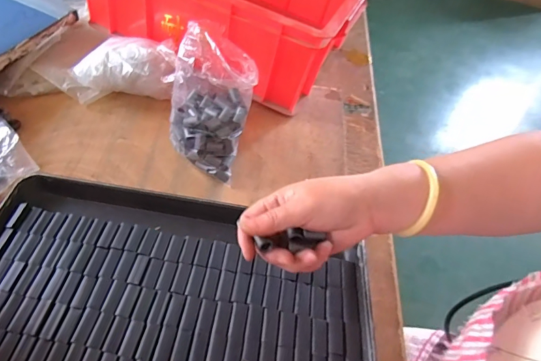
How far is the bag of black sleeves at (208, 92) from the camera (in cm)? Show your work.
Edges: (221, 27), (184, 158)
Physical span ≈ 16.8 cm
Apparent span = √((221 - 184)² + (158 - 27)²) = 136 px
Focal length ≈ 390 px
Distance from the camera = focal length × physical span / apparent span = 390 × 16.8 / 136 = 48.2 cm
